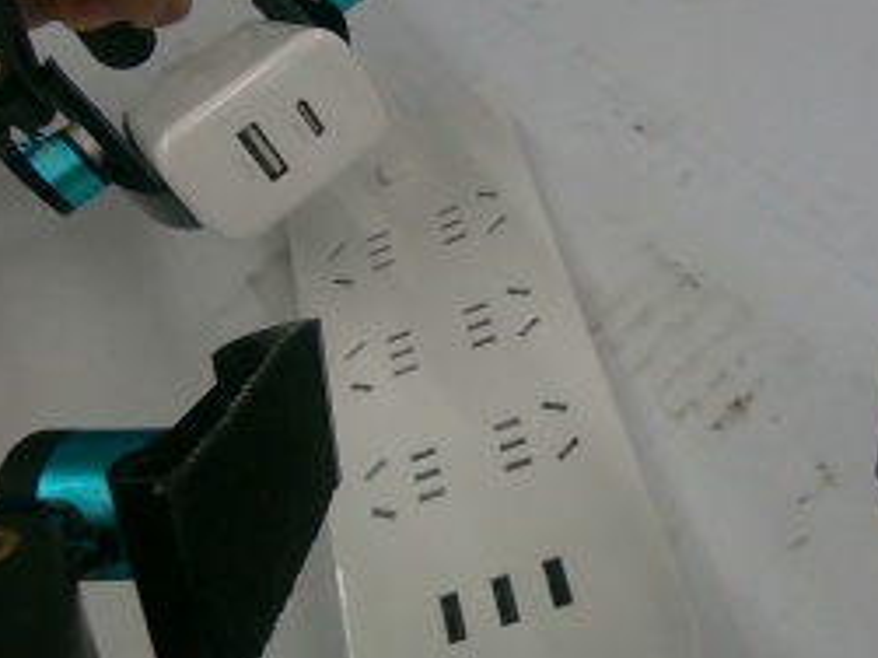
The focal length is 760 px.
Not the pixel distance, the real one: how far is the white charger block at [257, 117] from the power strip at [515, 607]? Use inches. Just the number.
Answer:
4.9
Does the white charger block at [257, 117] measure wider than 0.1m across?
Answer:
No.
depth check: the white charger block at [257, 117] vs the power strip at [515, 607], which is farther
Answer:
power strip
